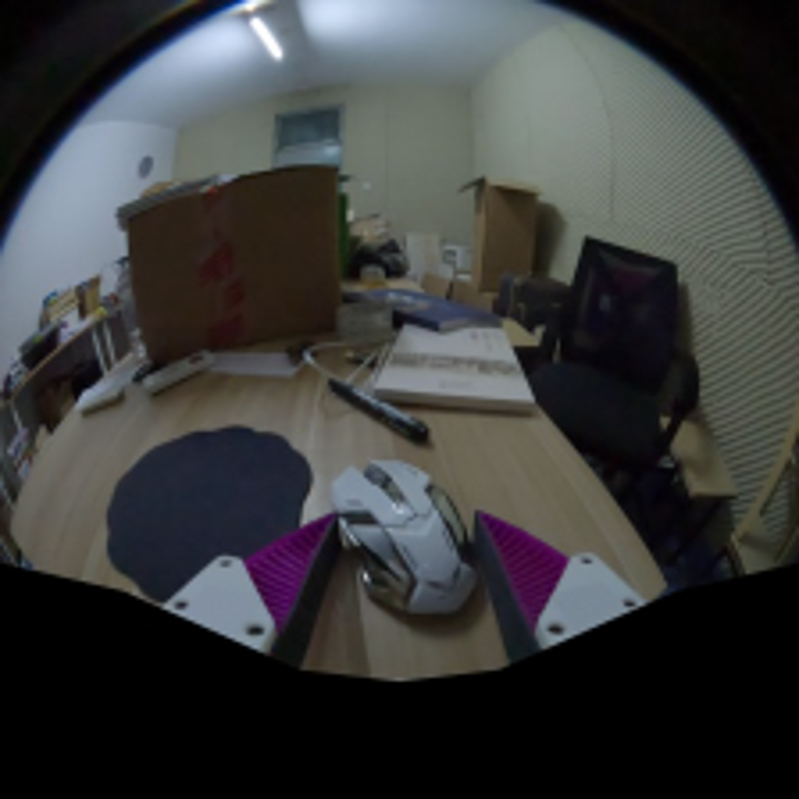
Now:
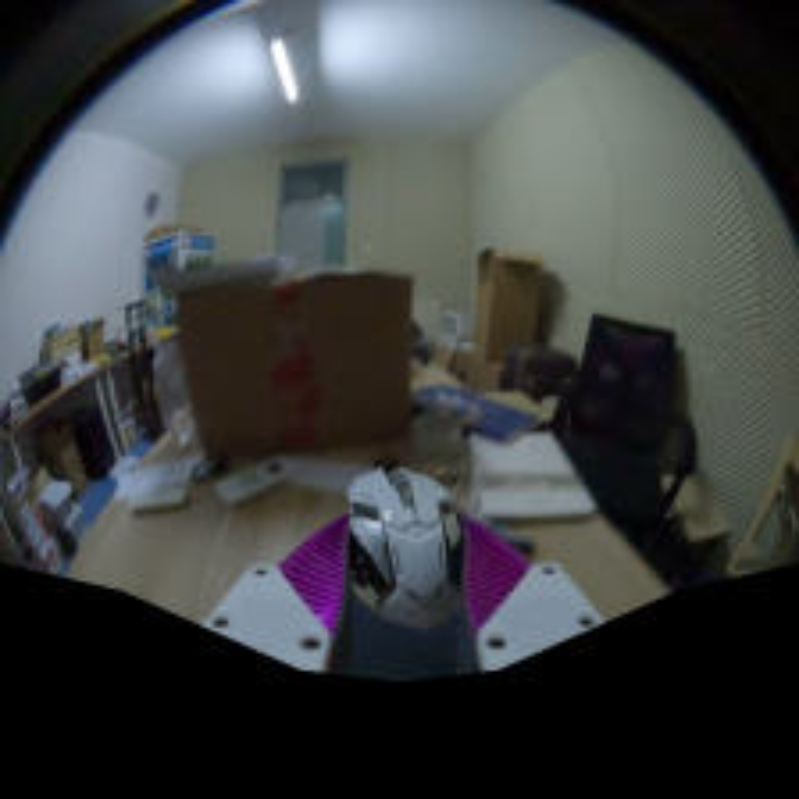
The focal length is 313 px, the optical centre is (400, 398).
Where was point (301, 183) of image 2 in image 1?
[297, 129]
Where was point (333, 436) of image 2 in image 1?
[259, 330]
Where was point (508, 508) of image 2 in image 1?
[408, 386]
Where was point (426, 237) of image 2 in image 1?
[425, 174]
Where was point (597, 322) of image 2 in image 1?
[590, 244]
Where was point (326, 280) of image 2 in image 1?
[247, 178]
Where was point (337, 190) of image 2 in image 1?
[333, 134]
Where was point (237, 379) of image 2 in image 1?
[171, 282]
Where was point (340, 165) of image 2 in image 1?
[336, 111]
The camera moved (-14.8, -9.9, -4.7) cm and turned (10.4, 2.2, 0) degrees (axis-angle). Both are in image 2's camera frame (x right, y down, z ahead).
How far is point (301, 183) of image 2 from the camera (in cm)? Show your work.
Same point in image 1: (297, 129)
Lens distortion: too large to triangulate
Estimated depth ≈ 312.2 cm
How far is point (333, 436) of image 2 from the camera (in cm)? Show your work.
Same point in image 1: (259, 330)
Lens distortion: too large to triangulate
Estimated depth ≈ 55.9 cm
